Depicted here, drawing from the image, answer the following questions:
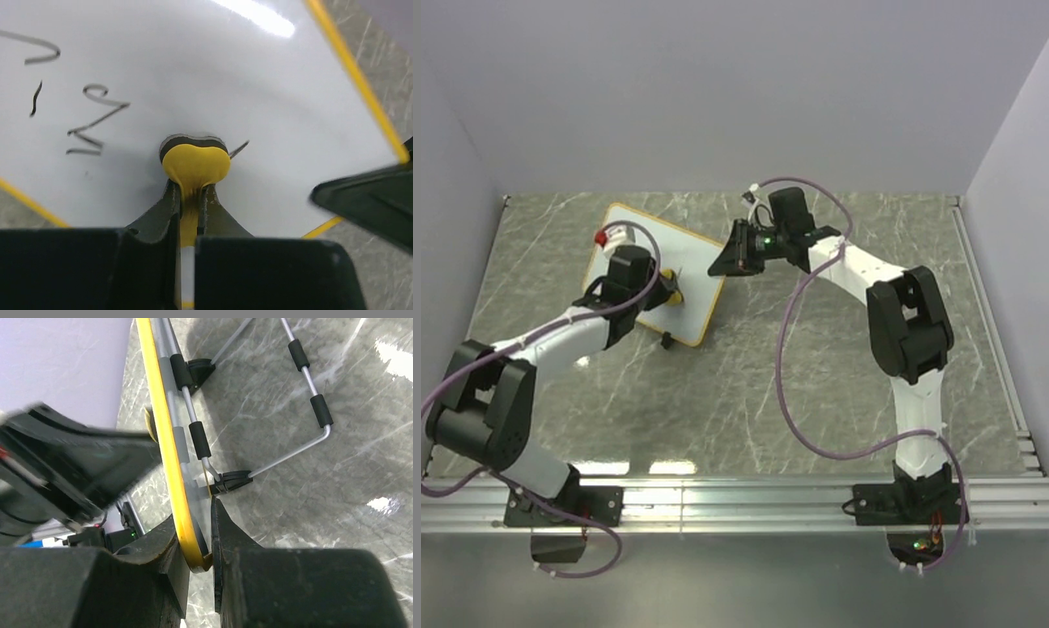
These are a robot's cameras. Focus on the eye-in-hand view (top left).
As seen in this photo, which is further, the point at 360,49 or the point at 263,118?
the point at 360,49

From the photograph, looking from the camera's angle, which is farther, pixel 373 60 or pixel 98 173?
pixel 373 60

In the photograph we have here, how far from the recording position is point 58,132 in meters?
0.14

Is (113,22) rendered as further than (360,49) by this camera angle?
No

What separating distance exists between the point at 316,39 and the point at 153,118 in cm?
9.6

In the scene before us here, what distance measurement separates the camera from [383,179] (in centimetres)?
15.7

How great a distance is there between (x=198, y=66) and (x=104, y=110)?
5.7 cm

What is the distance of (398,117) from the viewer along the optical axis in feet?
1.67

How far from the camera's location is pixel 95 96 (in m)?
0.14

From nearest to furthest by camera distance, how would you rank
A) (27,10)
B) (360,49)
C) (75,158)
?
1. (27,10)
2. (75,158)
3. (360,49)

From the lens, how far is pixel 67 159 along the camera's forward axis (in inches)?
5.74

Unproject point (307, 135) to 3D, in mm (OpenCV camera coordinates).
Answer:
(61, -13, 151)

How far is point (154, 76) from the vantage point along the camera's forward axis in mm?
134

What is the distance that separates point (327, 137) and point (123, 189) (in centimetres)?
12.9

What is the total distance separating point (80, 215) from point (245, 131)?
0.383ft

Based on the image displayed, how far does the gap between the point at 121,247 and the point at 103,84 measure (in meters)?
0.12

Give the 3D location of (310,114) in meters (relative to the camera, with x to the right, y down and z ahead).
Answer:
(0.060, -0.024, 0.145)

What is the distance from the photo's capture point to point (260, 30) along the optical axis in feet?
0.42

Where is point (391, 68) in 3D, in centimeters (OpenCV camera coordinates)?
(36.4, -17.3, 49.1)

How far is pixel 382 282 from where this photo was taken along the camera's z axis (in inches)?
18.68

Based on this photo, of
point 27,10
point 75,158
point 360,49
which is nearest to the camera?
point 27,10

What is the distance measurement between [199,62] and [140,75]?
32mm

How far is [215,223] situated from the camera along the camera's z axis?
8.8cm
